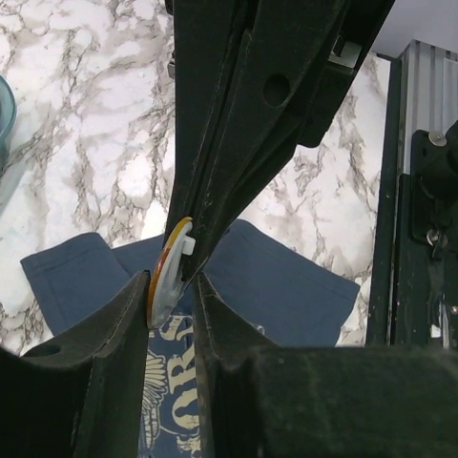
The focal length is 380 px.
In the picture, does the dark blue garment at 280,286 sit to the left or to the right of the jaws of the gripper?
right
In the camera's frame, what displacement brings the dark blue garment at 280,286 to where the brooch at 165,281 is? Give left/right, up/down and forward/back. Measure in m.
left 0.121, up 0.048, back 0.324
